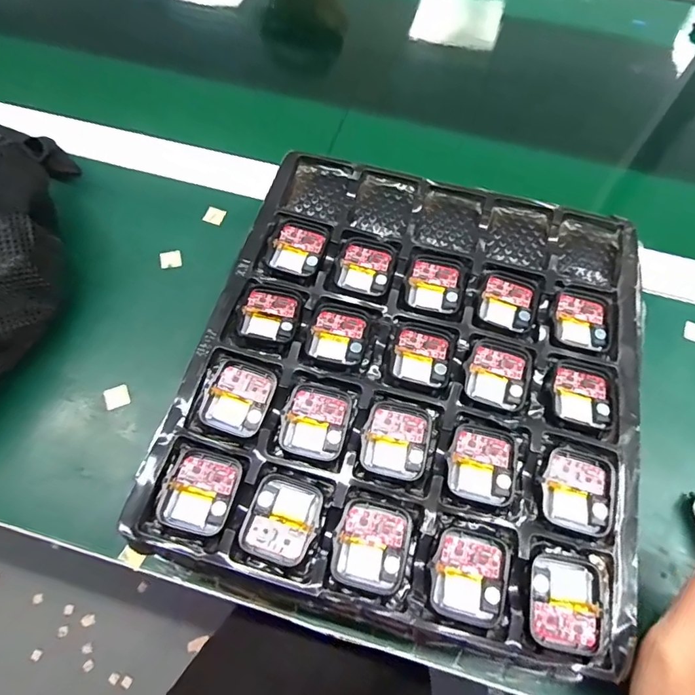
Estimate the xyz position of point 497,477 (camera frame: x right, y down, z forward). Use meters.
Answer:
(0.083, 0.072, 0.269)

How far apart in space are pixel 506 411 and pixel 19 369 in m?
0.326

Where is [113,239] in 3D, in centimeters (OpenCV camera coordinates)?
(-19.0, -8.8, 39.8)

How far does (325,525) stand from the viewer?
0.262 meters

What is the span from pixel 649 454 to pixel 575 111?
2.442 ft

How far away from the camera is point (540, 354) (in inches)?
11.99

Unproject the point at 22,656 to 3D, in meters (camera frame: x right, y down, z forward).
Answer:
(-0.570, 0.543, 0.866)

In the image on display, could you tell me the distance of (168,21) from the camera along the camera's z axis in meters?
1.050

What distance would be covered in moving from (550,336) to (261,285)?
0.624 ft

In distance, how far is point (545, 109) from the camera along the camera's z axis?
0.892 metres

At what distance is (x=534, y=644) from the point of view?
23.8cm

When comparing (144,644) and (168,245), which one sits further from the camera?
(144,644)

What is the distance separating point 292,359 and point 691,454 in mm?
290

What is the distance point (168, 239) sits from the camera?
15.92 inches

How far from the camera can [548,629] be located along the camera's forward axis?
238 millimetres

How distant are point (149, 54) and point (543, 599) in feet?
4.069

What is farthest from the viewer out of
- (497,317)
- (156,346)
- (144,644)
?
(144,644)

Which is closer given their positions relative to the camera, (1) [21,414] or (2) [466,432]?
(2) [466,432]

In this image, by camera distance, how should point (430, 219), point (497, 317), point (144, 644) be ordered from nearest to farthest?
point (497, 317), point (430, 219), point (144, 644)

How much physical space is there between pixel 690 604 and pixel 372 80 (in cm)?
134.2

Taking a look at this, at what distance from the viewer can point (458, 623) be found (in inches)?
9.56

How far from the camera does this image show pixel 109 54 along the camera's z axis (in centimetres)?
103.6

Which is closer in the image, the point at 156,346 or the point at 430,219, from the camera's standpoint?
the point at 430,219
